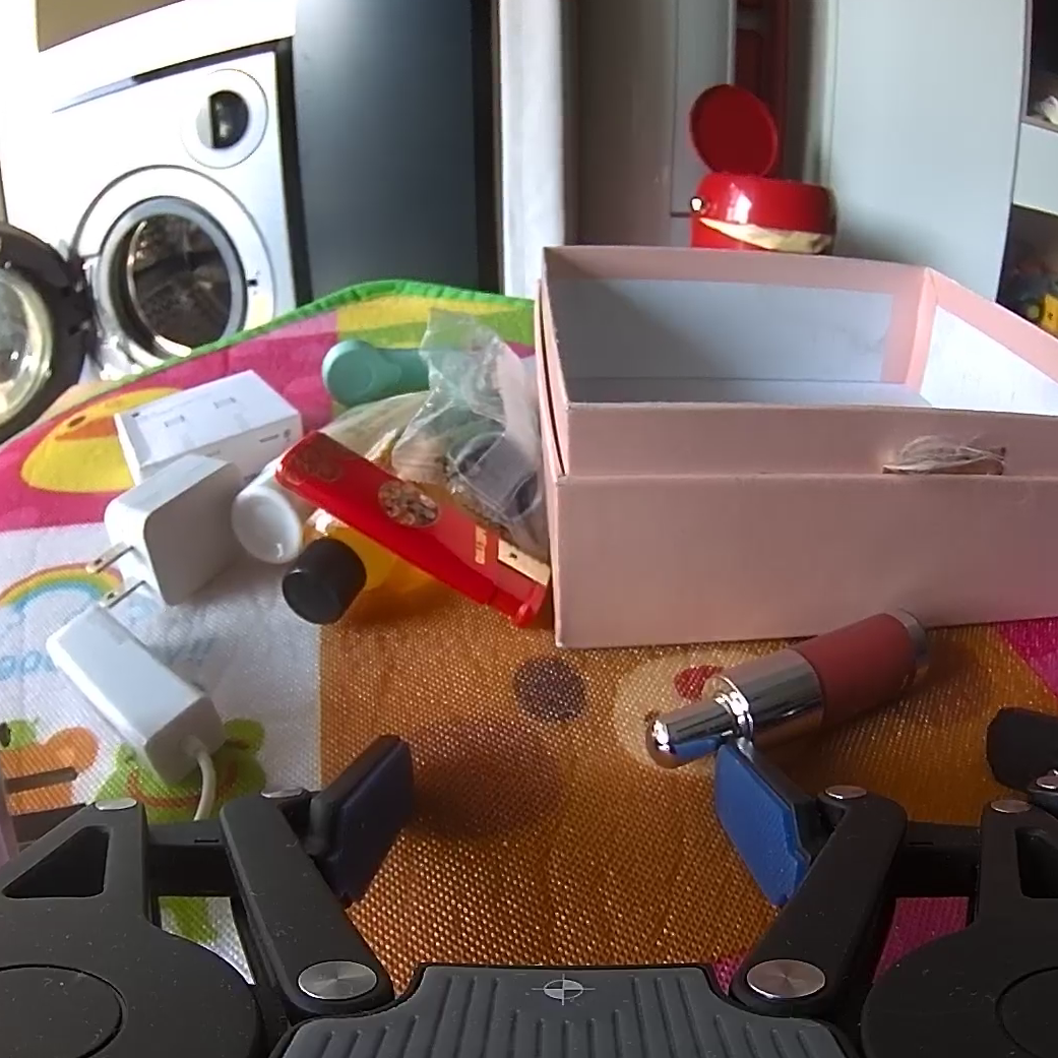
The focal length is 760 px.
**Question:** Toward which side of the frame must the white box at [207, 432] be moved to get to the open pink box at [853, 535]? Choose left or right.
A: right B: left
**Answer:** A: right

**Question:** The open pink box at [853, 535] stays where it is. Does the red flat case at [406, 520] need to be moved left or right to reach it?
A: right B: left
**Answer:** A: right

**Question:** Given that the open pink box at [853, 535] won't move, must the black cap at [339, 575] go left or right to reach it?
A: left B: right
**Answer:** B: right

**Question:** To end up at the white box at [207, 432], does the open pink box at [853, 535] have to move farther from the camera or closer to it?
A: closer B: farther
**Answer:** B: farther

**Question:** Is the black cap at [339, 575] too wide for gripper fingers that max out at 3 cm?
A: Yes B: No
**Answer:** B: No

